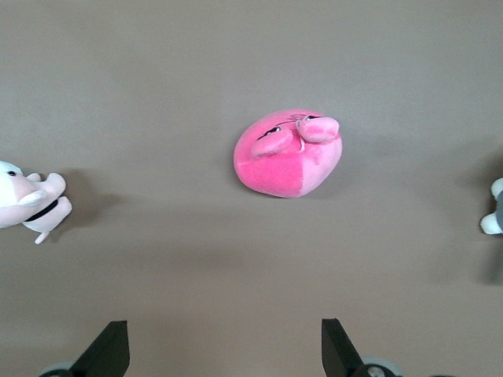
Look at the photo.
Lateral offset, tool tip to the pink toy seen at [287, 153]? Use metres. right by 0.08
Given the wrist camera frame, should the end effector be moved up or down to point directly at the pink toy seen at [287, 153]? up
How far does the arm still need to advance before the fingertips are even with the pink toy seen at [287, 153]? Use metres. 0.36
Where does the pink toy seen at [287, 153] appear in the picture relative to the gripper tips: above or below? above
